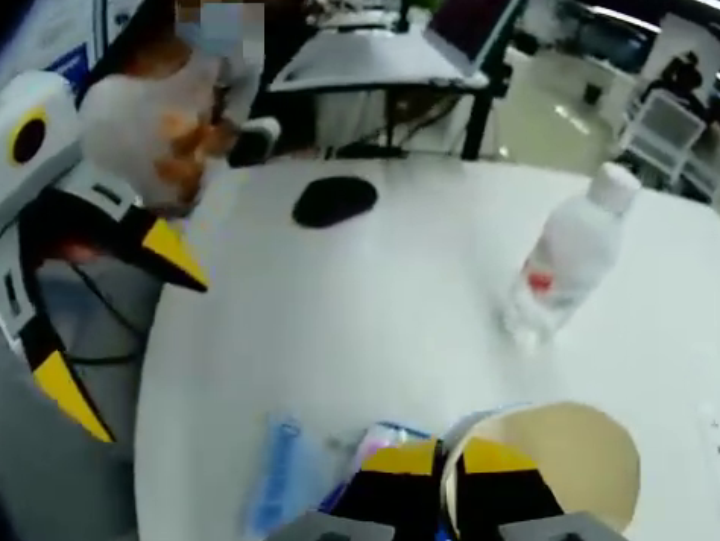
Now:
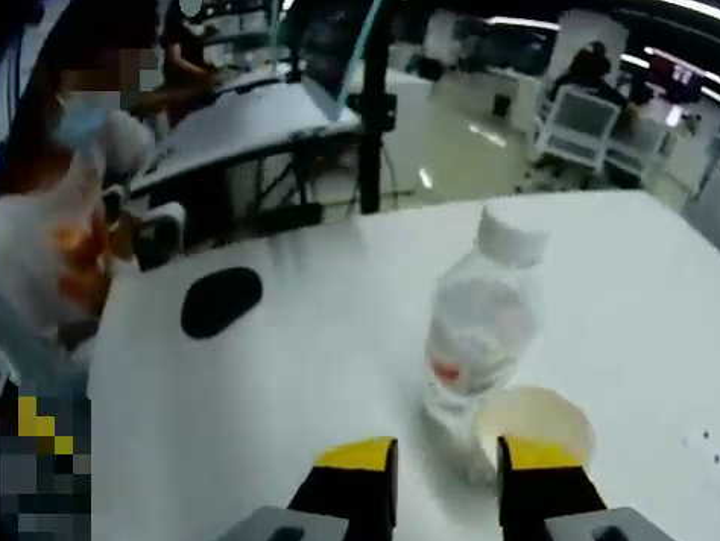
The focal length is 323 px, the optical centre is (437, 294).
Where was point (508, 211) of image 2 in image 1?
[618, 173]
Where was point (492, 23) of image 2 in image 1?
[595, 12]
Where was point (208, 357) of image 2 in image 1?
[315, 246]
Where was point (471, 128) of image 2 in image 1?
[558, 109]
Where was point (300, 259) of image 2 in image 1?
[409, 183]
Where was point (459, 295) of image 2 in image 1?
[567, 223]
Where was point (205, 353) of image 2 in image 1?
[313, 241]
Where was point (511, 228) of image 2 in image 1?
[620, 184]
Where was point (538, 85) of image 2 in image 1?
[631, 83]
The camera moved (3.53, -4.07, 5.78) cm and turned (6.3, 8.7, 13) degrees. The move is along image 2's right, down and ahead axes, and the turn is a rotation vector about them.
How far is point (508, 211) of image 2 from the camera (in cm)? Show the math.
Same point in image 1: (618, 173)
Lens distortion: too large to triangulate
Estimated depth: about 13.4 cm
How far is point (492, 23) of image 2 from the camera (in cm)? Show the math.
Same point in image 1: (595, 12)
Lens distortion: too large to triangulate
Estimated depth: about 315.9 cm
